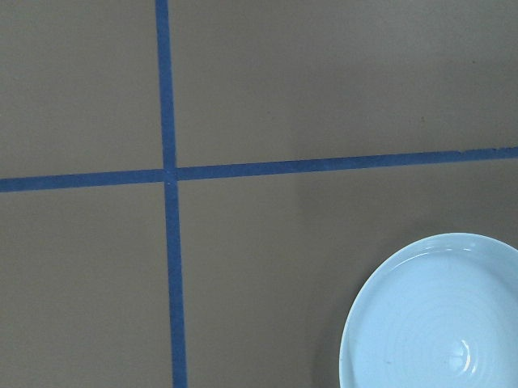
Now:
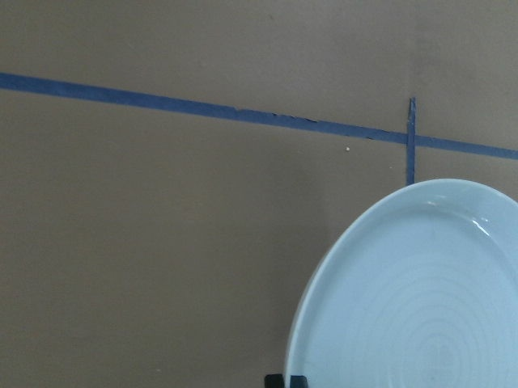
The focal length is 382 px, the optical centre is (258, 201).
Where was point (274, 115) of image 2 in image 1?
[494, 149]
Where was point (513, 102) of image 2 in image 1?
out of view
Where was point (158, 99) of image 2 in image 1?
[398, 158]
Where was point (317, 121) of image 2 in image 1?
out of view
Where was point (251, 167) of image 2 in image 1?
[482, 199]
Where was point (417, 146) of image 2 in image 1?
out of view
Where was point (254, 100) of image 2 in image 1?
[474, 140]
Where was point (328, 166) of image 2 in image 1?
out of view
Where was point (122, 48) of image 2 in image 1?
[365, 123]
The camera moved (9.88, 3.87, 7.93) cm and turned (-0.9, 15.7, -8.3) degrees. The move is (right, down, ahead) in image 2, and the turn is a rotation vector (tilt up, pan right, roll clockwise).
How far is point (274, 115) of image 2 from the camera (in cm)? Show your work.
Same point in image 1: (494, 149)
Lens distortion: small
With the camera's turn undone = (494, 149) rotated by (0.9, -15.7, 8.3) degrees = (373, 173)
Disparity in x = 373 - 274 = 99 px
Pixels from centre = 373 - 258 = 115 px
Depth = (focal length × move right - pixels from centre × move ahead) / disparity = (382 × 9.88 - 115 × 7.93) / 99 = (3774.16 - 911.95) / 99 = 2862.21 / 99 = 28.9 cm
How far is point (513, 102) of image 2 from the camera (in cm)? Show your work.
Same point in image 1: out of view, so can't triangulate
Estimated depth ≈ 39.9 cm
